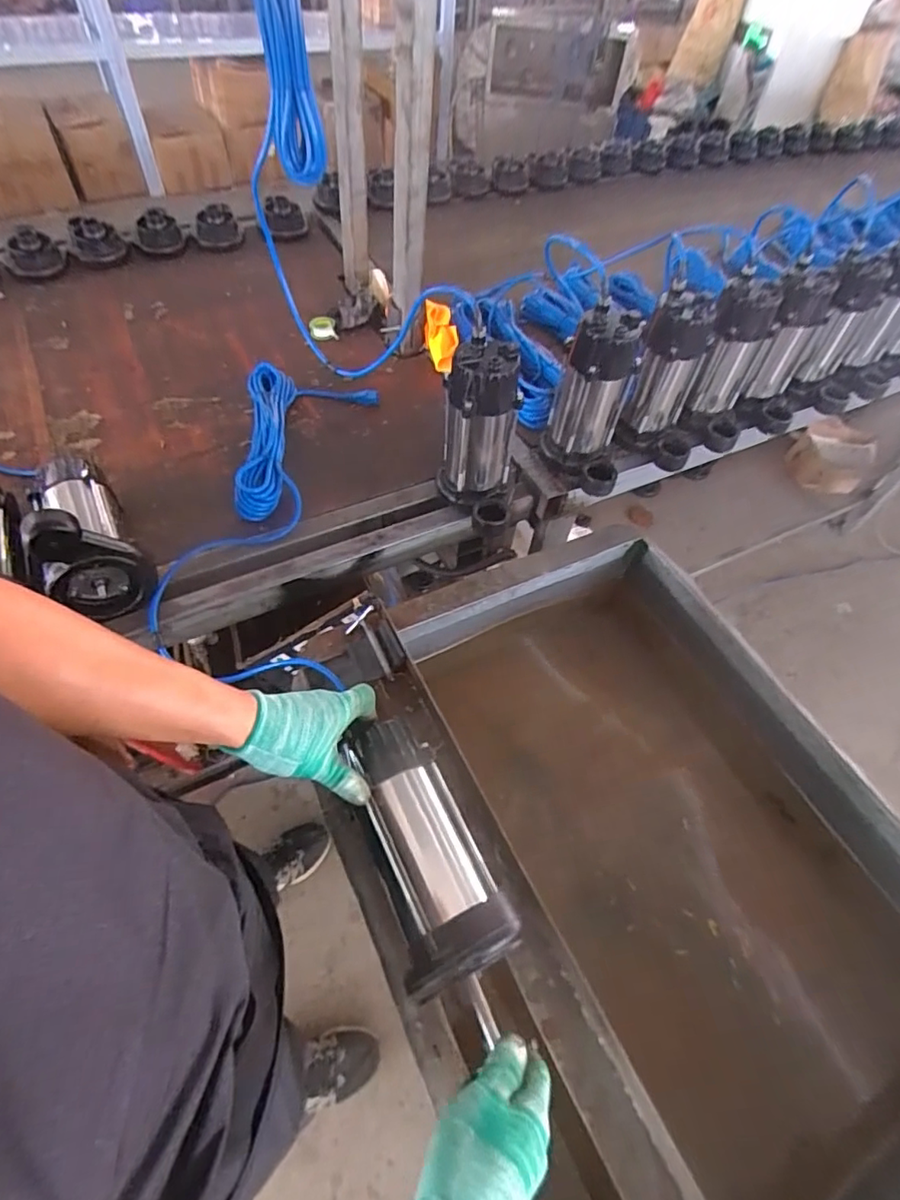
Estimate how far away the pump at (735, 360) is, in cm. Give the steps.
Edges: (762, 280), (705, 446)
True span ≈ 28.9 cm
Apparent span = √((762 − 705)² + (446 − 280)²) = 176 px
Focal length ≈ 550 px
Distance = focal length × true span ÷ apparent span = 550 × 28.9 ÷ 176 = 90.3 cm
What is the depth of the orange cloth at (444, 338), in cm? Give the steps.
Edges: (444, 303), (444, 377)
True span ≈ 14.6 cm
Apparent span = 377 − 303 = 74 px
Distance = focal length × true span ÷ apparent span = 550 × 14.6 ÷ 74 = 108.5 cm
